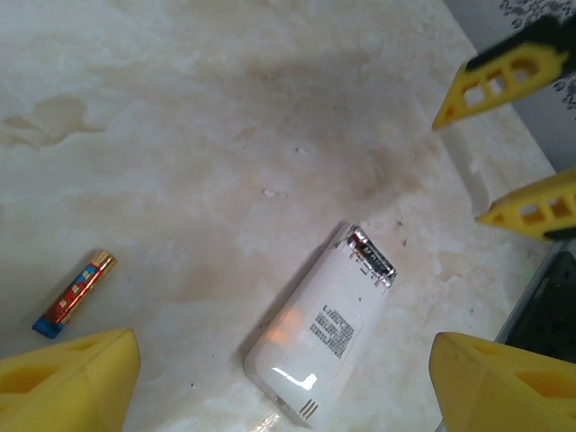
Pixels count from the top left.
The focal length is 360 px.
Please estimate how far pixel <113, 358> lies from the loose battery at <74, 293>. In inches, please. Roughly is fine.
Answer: 4 inches
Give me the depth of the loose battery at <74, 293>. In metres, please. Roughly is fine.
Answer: 0.15 metres
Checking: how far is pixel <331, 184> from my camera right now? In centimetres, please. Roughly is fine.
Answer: 27 centimetres
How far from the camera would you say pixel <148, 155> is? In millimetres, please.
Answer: 205 millimetres
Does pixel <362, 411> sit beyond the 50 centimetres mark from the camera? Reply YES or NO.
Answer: NO
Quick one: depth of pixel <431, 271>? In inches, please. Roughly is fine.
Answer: 12 inches
